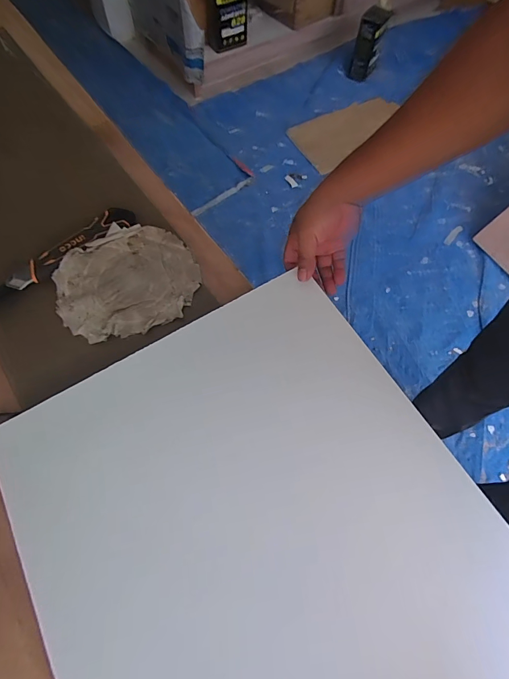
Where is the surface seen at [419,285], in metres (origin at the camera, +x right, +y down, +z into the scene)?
(0.569, -0.186, 1.291)

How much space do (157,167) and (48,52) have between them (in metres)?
0.744

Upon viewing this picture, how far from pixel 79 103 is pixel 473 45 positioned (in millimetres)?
666

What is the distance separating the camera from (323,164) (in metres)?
1.567

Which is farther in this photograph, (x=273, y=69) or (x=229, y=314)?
(x=273, y=69)

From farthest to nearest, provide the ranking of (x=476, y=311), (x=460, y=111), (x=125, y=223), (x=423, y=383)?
(x=476, y=311) > (x=423, y=383) > (x=125, y=223) > (x=460, y=111)

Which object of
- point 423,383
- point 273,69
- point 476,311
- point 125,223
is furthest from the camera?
point 273,69

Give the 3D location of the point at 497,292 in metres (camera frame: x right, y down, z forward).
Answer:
(0.833, -0.161, 1.280)

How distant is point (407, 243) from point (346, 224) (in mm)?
1012

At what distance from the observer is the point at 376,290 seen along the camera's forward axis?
49.99 inches

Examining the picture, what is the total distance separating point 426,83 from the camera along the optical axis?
35.1 centimetres

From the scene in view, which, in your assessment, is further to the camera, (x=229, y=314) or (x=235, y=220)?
(x=235, y=220)

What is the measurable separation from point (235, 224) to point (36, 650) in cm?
128.0

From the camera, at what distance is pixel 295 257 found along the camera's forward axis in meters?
0.518

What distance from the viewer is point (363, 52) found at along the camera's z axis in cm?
163.9

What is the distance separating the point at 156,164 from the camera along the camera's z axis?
1.512 meters

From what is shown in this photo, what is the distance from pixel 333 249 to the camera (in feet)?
1.711

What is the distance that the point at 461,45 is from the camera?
1.041 feet

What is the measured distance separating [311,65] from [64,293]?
1.868 m

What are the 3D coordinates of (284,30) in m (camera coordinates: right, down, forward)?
(0.142, -1.441, 1.745)

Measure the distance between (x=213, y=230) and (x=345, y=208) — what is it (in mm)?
980

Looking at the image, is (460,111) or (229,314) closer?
(460,111)

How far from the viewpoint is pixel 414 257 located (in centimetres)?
134.4
